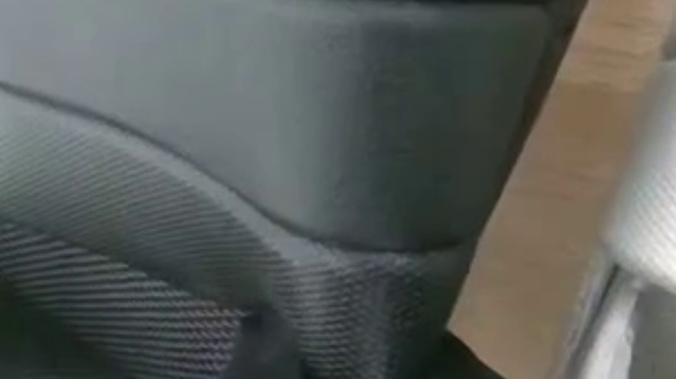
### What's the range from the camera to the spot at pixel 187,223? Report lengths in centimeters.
9.4

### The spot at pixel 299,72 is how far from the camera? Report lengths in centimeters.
7.4

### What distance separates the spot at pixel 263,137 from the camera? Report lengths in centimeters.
8.0

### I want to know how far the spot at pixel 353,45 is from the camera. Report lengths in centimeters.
7.1

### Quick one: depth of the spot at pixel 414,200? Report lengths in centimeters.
7.9

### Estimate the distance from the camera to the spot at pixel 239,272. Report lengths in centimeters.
9.1

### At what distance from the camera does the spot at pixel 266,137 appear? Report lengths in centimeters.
8.0

